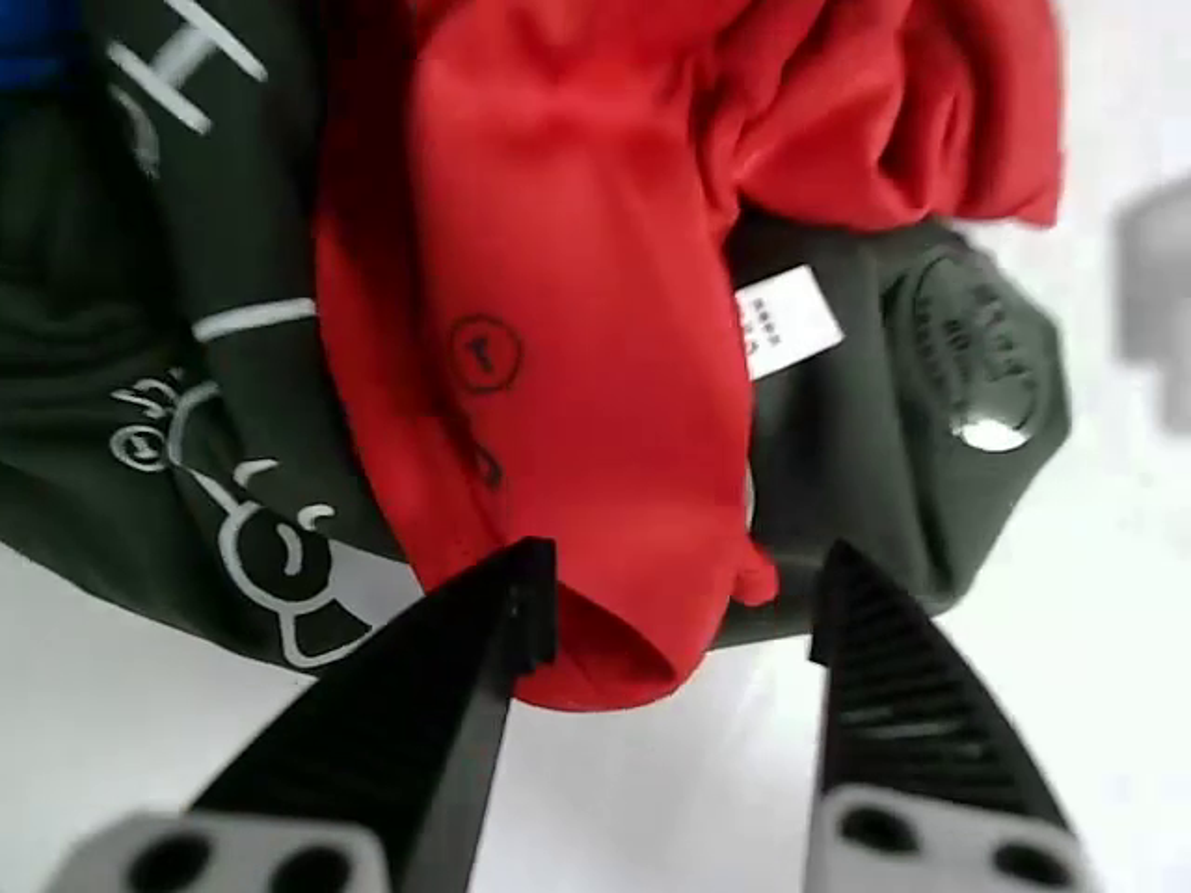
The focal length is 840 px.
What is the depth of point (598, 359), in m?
0.137
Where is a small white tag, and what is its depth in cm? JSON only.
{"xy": [788, 320], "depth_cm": 14.1}
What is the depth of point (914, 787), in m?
0.081
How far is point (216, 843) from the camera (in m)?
0.072
